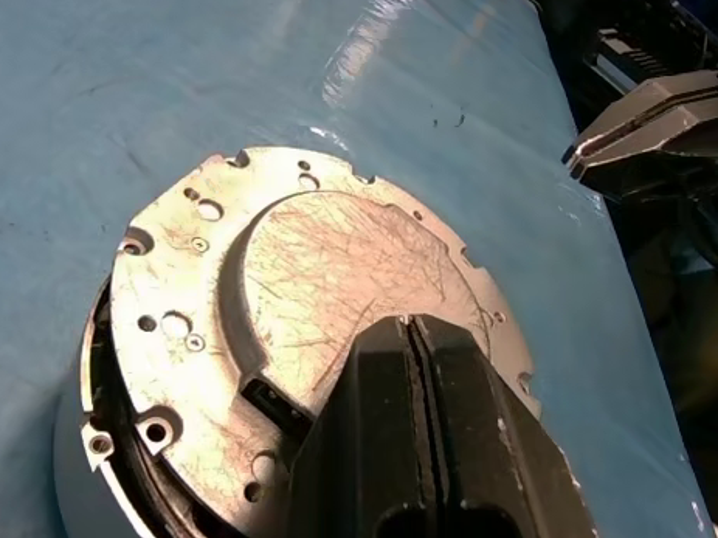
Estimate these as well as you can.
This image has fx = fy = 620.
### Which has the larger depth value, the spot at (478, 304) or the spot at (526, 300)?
The spot at (526, 300).

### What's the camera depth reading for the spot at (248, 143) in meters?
0.224 meters.

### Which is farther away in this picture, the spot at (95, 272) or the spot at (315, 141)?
The spot at (315, 141).

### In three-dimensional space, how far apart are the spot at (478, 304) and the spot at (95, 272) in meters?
0.092 meters.

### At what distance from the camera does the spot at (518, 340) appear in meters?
0.127 meters.

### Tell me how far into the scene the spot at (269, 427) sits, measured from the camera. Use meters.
0.094 meters.

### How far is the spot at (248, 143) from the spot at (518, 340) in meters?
0.135 meters.

